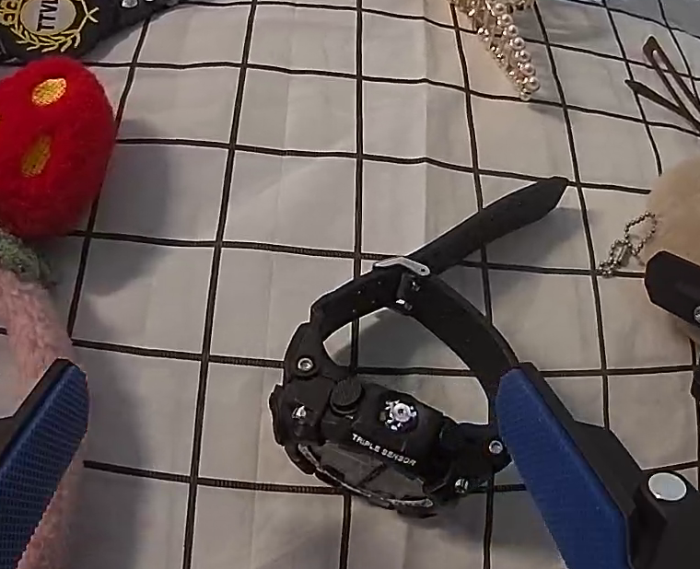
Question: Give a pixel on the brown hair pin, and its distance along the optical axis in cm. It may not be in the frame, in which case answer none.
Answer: (x=677, y=91), 25.2 cm

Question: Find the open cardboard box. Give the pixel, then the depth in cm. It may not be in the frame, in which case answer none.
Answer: none

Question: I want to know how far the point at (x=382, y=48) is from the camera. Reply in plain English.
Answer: I'd say 22.8 cm.

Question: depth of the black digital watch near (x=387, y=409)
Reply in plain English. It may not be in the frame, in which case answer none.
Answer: Close to 12.7 cm.

